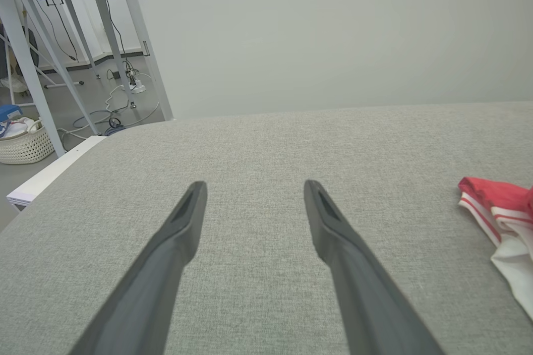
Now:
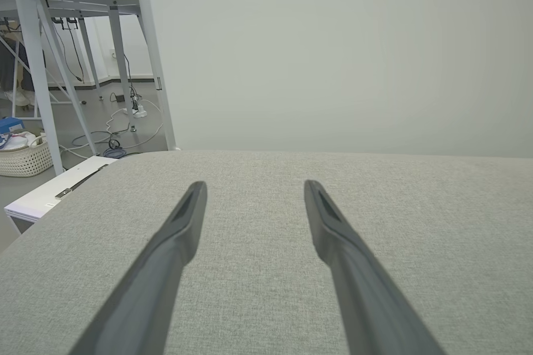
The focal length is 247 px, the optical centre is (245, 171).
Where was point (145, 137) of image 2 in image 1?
[146, 112]
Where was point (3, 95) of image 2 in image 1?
[0, 83]
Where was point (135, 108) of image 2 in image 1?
[133, 83]
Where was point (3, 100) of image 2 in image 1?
[1, 88]
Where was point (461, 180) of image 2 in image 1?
[500, 128]
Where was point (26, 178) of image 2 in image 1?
[31, 165]
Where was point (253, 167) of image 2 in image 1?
[254, 131]
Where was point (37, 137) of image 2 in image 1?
[35, 122]
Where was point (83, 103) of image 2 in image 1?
[81, 83]
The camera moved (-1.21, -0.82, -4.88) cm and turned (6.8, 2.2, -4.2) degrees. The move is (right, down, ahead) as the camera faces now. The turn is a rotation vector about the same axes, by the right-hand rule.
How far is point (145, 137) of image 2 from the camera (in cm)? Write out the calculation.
Same point in image 1: (146, 112)
Lens distortion: small
With the camera's turn undone = (146, 112) rotated by (-6.8, -2.2, 4.2) degrees = (141, 134)
Disparity in x = 141 − 145 = -4 px, too small to triangulate
Estimated depth ≈ 160.3 cm
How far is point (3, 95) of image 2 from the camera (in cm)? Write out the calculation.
Same point in image 1: (0, 83)
Lens distortion: too large to triangulate
Estimated depth ≈ 211.8 cm
